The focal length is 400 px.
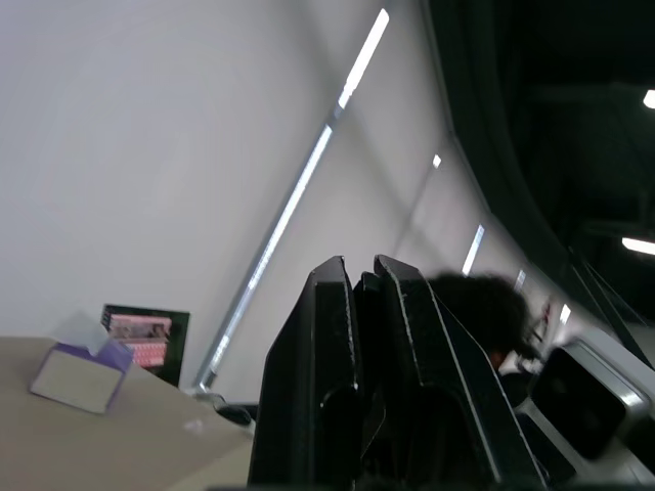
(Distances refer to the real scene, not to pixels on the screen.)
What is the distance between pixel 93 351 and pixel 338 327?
587 millimetres

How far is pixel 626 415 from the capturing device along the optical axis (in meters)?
0.16

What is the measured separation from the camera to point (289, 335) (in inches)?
2.67

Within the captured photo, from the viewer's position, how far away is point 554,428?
0.17 metres

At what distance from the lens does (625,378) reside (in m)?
0.17

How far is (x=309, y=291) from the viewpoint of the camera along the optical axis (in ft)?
0.24

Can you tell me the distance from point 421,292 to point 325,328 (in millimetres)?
19

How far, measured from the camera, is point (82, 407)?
52.5 cm

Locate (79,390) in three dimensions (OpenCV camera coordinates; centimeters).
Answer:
(-32.7, 19.2, 52.5)

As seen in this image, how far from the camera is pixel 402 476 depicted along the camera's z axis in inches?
2.63

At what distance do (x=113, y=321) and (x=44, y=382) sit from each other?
0.37 metres

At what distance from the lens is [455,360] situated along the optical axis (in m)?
0.06

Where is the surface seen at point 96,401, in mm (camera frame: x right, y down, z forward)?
(-308, 210, 532)

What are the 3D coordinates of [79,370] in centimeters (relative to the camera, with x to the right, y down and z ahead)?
(-32.8, 16.7, 52.7)

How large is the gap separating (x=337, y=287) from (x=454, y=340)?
22 millimetres

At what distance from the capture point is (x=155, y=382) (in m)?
0.78
